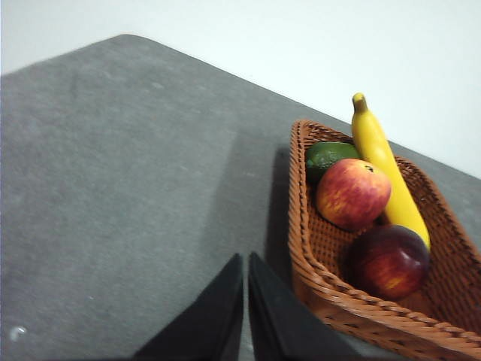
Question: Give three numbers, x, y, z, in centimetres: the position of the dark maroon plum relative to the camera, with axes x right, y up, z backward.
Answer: (11.1, -6.2, -26.7)

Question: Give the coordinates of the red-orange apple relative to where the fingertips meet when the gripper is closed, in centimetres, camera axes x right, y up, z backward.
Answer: (10.3, 1.7, -20.6)

